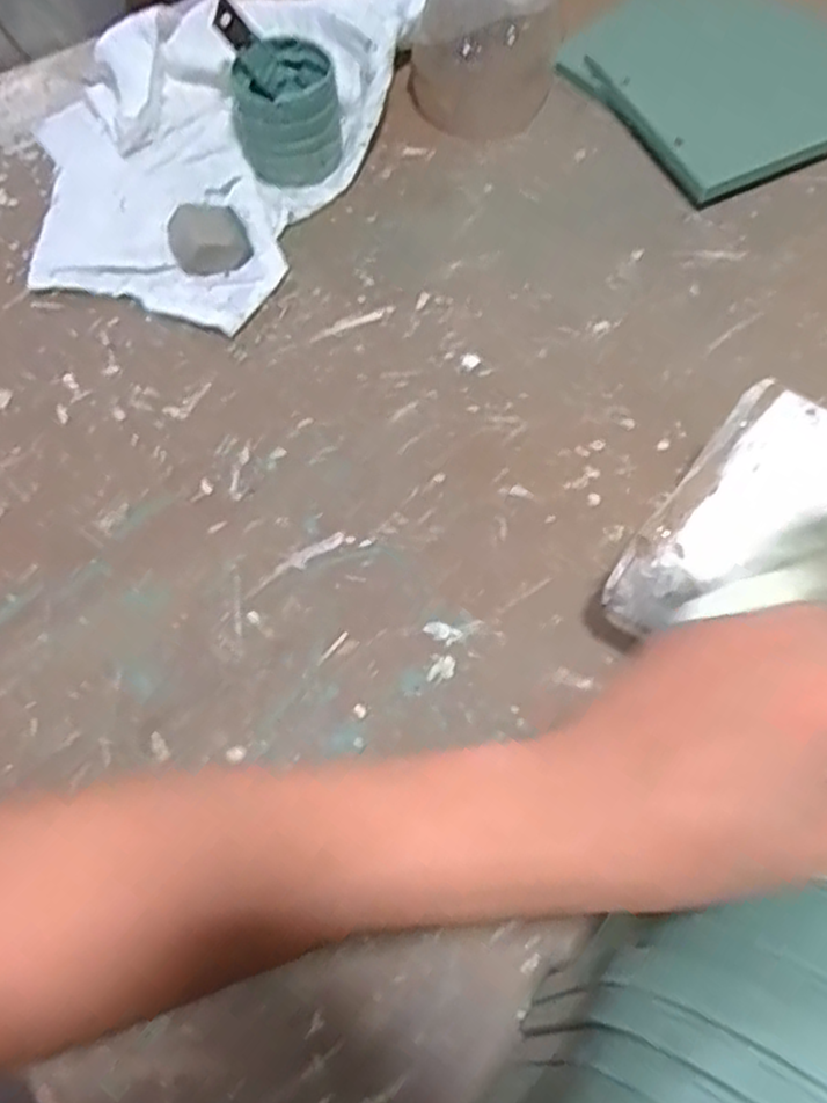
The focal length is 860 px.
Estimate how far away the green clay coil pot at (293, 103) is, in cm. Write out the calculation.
Opposite edges: (286, 36), (286, 188)
Physical size ≈ 9.8 cm
Size in the image = 188 − 36 = 152 px
Depth = focal length × physical size ÷ size in the image = 860 × 9.8 ÷ 152 = 55.4 cm
